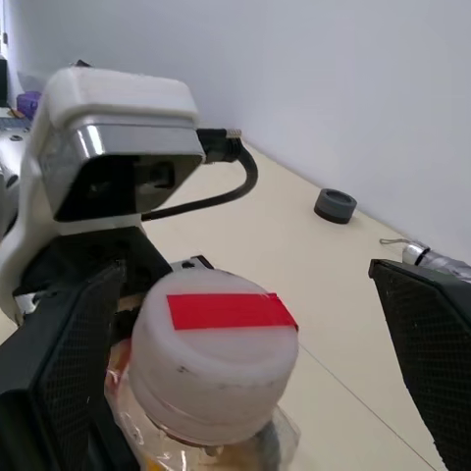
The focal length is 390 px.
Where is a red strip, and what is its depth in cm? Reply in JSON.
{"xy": [192, 311], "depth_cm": 10.2}
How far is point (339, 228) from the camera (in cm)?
63.9
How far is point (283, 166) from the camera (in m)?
0.846
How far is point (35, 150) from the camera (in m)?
0.130
